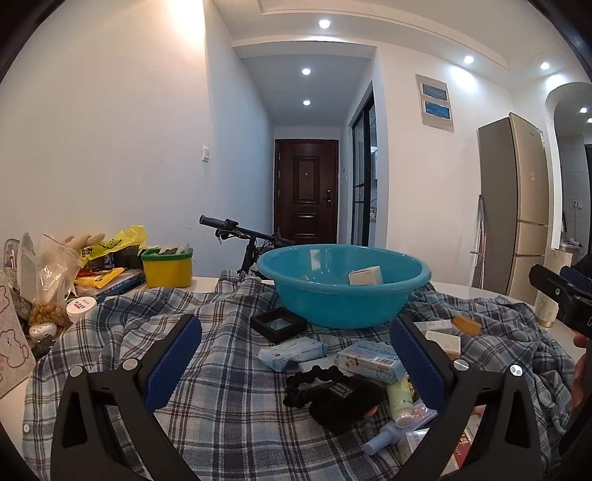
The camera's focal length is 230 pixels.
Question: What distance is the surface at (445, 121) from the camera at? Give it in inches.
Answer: 53.4 inches.

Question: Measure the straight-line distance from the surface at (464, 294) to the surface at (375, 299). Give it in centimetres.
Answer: 38.2 centimetres.

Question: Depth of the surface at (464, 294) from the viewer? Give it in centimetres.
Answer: 48.0 centimetres.

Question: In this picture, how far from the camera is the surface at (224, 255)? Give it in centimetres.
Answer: 179.8 centimetres.

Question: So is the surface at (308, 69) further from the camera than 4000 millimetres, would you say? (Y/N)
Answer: N.

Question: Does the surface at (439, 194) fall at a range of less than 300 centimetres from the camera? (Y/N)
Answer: Y.

